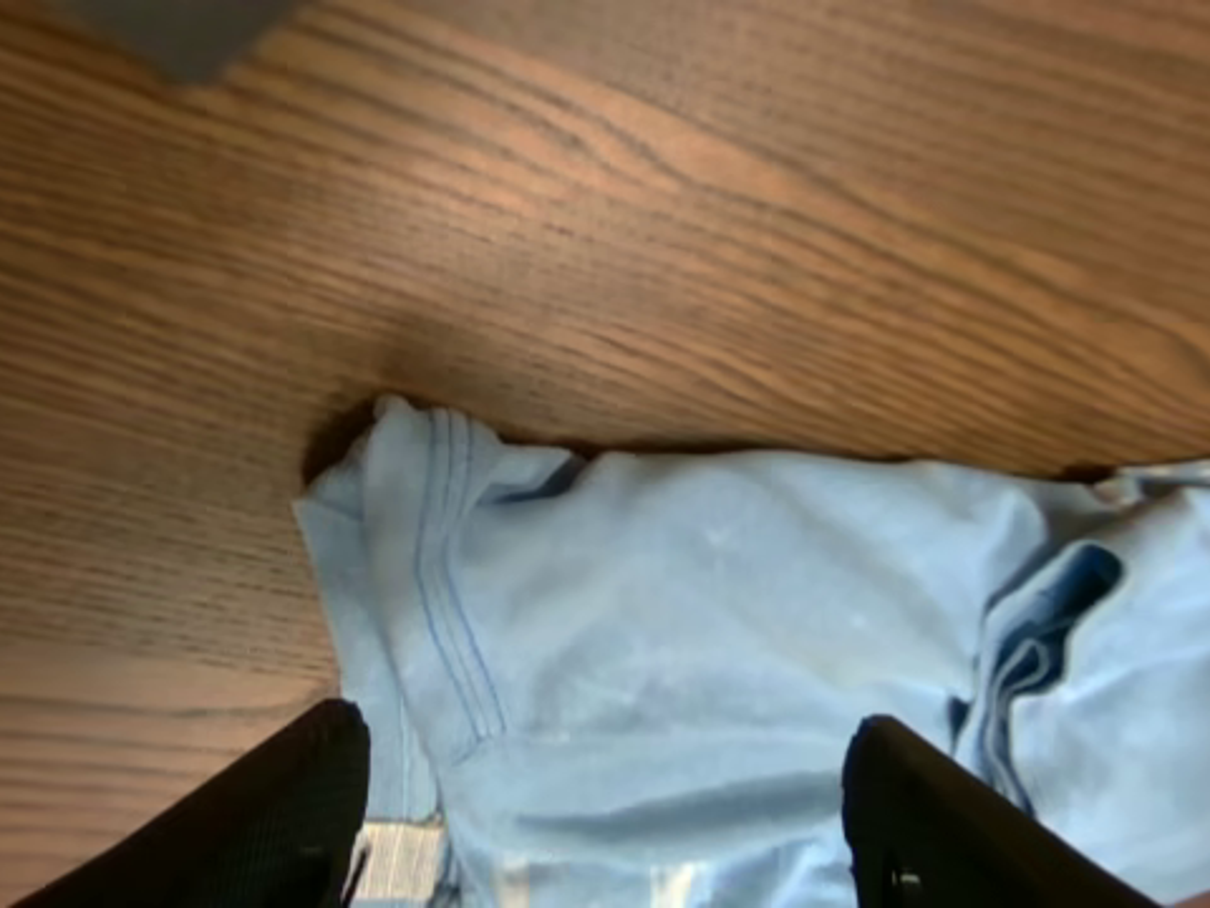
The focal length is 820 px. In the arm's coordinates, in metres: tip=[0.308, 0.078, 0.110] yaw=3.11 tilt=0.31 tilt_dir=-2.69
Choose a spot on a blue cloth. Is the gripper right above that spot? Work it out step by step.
Blue cloth: pixel (636, 626)
Spot straight below the gripper: (482, 448)
Offset right in the picture ≈ 0.042 m
Offset up in the picture ≈ -0.058 m
Picture right, in the arm's axes = (cos(yaw), sin(yaw)) = (cos(3.11), sin(3.11)) = (-1.000, 0.032)
Picture up, in the arm's axes = (-sin(yaw), cos(yaw)) = (-0.032, -1.000)
Move = offset right × picture right + offset up × picture up = 0.042 × (-1.000, 0.032) + (-0.058) × (-0.032, -1.000) = (-0.040, 0.059) m
Target = tip + move = (0.308, 0.078) + (-0.040, 0.059) = (0.268, 0.137) m
Length of the move = √((-0.040)² + 0.059²) = 0.071 m
Lined up (within 0.02 m)? 0.071 ≥ 0.02, so no
